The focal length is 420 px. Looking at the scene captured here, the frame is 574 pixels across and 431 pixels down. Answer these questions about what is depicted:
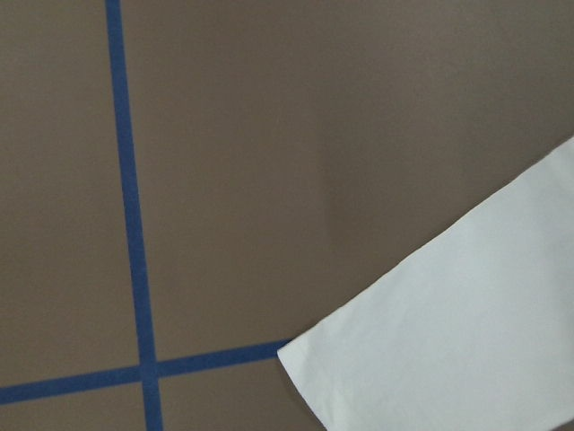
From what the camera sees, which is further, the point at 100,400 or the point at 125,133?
the point at 125,133

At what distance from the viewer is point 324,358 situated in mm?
268

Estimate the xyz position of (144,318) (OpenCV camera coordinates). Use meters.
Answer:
(-0.090, 0.063, 0.264)

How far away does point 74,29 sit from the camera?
283 millimetres

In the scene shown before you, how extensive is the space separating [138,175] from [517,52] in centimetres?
28.9

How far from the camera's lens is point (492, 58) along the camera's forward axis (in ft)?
1.011

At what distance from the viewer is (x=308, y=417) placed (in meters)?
0.267

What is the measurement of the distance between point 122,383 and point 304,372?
0.372 feet

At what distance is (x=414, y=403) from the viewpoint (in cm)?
27.1

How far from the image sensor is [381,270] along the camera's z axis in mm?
282

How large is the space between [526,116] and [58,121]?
328mm

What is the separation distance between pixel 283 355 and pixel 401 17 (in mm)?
253

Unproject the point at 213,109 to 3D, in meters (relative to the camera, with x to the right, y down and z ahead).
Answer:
(-0.051, -0.074, 0.284)

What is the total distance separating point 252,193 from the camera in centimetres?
28.0

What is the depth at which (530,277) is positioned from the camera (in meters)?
0.290

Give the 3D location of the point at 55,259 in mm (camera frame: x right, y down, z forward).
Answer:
(-147, 26, 264)

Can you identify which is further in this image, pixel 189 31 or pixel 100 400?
pixel 189 31

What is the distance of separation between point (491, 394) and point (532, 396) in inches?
1.16

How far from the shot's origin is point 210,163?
0.918 feet

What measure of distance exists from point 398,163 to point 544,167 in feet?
0.355
